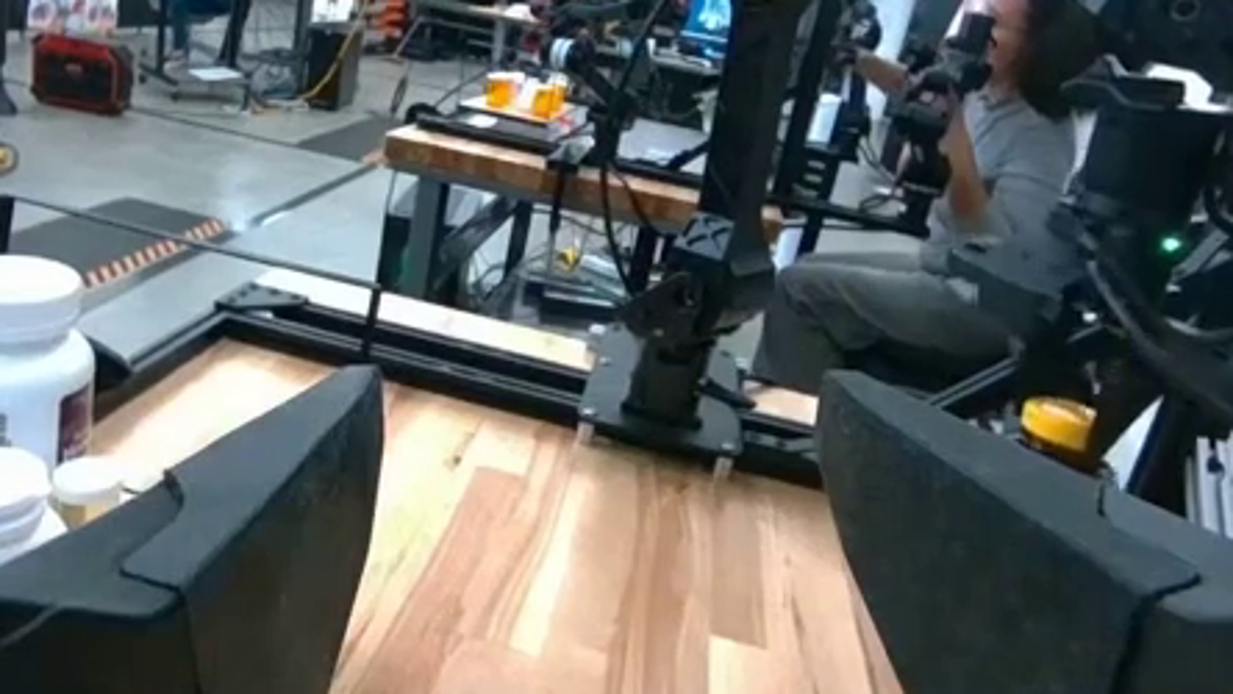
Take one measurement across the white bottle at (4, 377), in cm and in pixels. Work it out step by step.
True size ~ 7.7 cm
Edge pixels: (4, 256), (4, 445)
Size in pixels = 445 - 256 = 189 px
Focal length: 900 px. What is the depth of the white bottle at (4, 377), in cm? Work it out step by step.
Depth = focal length * true size / size in pixels = 900 * 7.7 / 189 = 36.7 cm
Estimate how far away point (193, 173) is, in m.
4.09
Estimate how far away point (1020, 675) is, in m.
0.07
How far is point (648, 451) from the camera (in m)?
0.69
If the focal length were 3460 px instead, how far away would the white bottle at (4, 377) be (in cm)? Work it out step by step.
Depth = focal length * true size / size in pixels = 3460 * 7.7 / 189 = 141.0 cm
